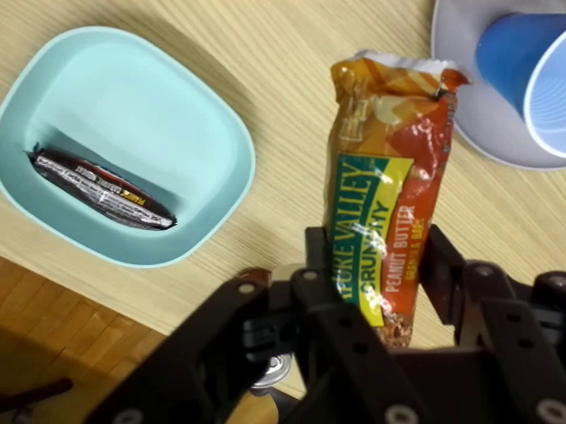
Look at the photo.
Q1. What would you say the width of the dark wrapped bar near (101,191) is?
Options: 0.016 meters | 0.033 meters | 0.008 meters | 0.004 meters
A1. 0.033 meters

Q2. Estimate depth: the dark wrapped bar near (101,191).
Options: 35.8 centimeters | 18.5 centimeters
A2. 35.8 centimeters

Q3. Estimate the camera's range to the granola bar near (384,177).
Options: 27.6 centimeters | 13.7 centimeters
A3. 13.7 centimeters

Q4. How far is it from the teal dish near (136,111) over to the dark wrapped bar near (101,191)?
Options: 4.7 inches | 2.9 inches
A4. 2.9 inches

